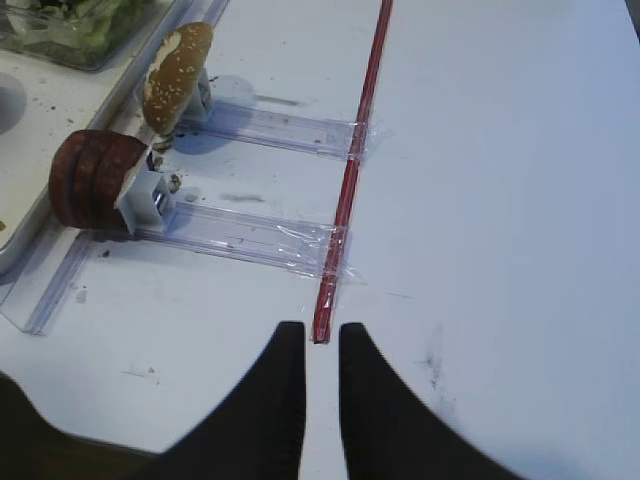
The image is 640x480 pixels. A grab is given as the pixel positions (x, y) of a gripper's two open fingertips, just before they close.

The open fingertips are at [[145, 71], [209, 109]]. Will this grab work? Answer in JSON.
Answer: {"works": true}

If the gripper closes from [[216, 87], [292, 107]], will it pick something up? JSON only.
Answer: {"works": false, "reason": "finger_hits_object"}

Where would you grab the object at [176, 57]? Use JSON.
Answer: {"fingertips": [[143, 70], [222, 95]]}

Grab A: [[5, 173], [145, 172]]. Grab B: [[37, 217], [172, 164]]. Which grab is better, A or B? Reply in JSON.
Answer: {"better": "B", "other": "finger_hits_object"}

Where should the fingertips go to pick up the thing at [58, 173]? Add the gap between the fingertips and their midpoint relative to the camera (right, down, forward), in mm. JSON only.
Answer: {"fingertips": [[34, 215], [175, 166]], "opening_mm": 90, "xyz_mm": [-138, -23, 317]}

